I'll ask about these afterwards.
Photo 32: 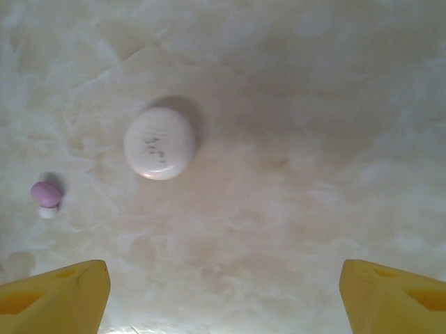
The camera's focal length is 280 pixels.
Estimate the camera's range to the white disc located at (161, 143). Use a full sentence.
The distance between the camera and the white disc located at (161, 143) comes out to 184 mm.

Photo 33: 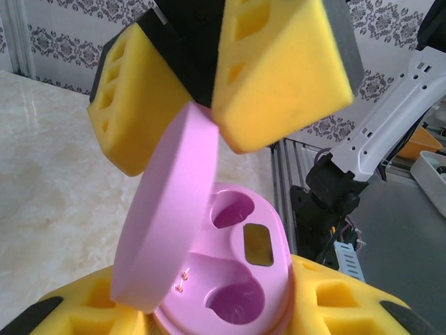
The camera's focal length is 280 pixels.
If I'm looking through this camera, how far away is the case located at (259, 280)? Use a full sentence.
The camera is separated from the case located at (259, 280) by 71 mm.

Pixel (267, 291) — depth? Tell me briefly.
Pixel (267, 291) sits 69 mm from the camera.

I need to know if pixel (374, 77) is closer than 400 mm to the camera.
No

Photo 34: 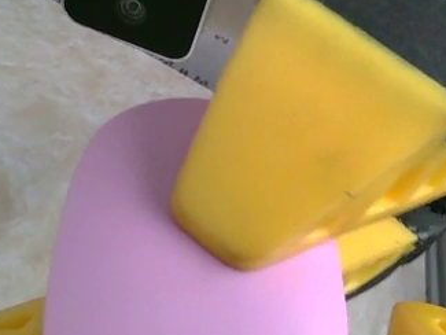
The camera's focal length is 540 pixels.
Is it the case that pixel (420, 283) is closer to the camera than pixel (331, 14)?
No

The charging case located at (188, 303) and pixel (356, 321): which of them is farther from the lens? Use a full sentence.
For the charging case located at (188, 303) versus pixel (356, 321), the deeper object is pixel (356, 321).

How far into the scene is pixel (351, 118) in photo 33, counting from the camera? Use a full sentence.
In camera coordinates, pixel (351, 118) in photo 33 has a depth of 724 mm.

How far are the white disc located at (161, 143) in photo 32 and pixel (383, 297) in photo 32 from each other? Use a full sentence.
Measured point to point, the white disc located at (161, 143) in photo 32 and pixel (383, 297) in photo 32 are 150 mm apart.

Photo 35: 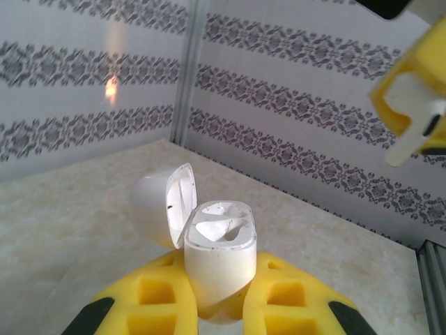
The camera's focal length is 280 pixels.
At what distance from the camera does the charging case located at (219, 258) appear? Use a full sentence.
In camera coordinates, the charging case located at (219, 258) has a depth of 67 mm.

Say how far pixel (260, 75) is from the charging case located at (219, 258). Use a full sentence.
As the crow flies, pixel (260, 75) to the charging case located at (219, 258) is 721 mm.

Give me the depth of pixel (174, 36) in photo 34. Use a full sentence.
From the lens, pixel (174, 36) in photo 34 is about 155 mm away.

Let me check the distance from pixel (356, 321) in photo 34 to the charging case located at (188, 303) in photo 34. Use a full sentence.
Between pixel (356, 321) in photo 34 and the charging case located at (188, 303) in photo 34, the distance is 432 mm.

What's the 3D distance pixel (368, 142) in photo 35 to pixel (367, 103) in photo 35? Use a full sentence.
From pixel (368, 142) in photo 35 to pixel (367, 103) in photo 35 it is 90 mm.

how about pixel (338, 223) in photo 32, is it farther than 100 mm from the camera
Yes

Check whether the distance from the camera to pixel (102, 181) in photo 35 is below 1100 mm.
Yes

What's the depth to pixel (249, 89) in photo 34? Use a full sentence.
The distance between the lens and pixel (249, 89) in photo 34 is 70 mm.

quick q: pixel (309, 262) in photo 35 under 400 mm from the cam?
No

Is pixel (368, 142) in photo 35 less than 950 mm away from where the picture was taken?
Yes

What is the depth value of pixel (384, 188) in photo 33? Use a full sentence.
The estimated depth of pixel (384, 188) in photo 33 from the camera is 718 mm.

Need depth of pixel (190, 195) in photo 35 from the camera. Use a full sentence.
The distance from the camera to pixel (190, 195) in photo 35 is 97 mm.

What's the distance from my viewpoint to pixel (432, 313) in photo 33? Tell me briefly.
The scene depth at pixel (432, 313) in photo 33 is 452 mm.

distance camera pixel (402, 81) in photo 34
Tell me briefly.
Pixel (402, 81) in photo 34 sits 63 mm from the camera.

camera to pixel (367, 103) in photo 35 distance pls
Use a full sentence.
The z-distance from the camera to pixel (367, 103) in photo 35 is 616 mm.

